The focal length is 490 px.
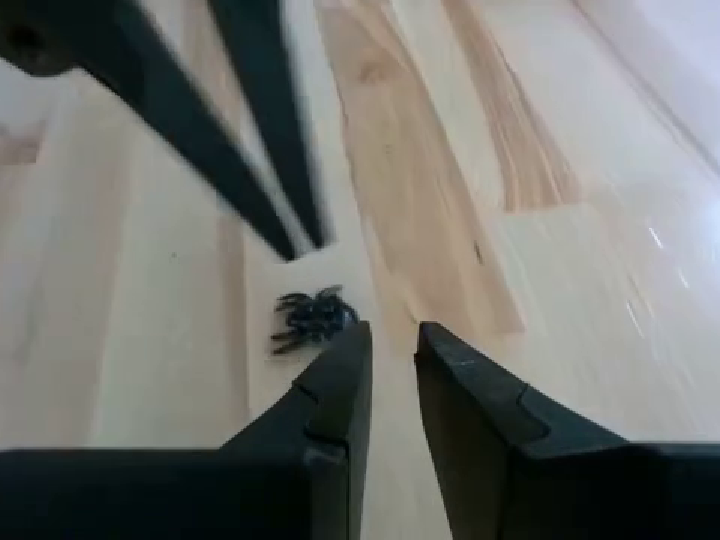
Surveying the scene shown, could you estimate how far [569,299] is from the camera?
16.0 centimetres

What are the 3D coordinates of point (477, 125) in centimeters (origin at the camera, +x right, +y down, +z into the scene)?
(5.1, -6.3, 21.2)

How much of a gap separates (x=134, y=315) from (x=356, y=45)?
0.576 ft

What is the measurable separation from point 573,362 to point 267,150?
112 millimetres

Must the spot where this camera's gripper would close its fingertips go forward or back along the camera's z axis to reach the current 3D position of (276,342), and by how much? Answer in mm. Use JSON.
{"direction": "forward", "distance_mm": 45}

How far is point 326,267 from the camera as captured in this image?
170 millimetres

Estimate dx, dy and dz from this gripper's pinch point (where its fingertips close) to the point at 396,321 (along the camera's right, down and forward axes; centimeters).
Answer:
(0.2, -0.2, 4.8)

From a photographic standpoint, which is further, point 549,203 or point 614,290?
point 549,203

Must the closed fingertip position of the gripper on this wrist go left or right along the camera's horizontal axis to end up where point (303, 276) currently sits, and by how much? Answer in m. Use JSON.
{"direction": "left", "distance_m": 0.029}

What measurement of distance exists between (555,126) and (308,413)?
0.617ft

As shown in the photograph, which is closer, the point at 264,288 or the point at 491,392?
the point at 491,392

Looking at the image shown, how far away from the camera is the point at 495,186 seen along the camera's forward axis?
0.190m

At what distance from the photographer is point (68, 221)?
7.38 inches

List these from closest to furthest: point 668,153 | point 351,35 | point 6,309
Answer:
point 6,309, point 668,153, point 351,35

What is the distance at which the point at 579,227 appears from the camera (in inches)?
6.97

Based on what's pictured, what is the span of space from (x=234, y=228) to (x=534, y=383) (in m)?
0.116

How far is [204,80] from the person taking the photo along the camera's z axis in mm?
239

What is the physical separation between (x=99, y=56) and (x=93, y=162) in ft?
0.484

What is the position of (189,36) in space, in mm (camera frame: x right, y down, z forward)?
(-93, -127, 263)

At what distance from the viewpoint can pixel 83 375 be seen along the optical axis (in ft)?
0.490

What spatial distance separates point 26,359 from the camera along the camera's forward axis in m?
0.153

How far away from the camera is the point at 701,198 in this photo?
0.600 feet

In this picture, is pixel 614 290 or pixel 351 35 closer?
pixel 614 290

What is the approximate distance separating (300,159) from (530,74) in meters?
0.185

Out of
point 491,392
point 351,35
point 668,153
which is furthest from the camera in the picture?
point 351,35

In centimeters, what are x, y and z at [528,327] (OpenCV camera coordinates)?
(5.3, 1.8, 15.4)

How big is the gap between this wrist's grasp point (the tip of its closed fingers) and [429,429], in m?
0.019
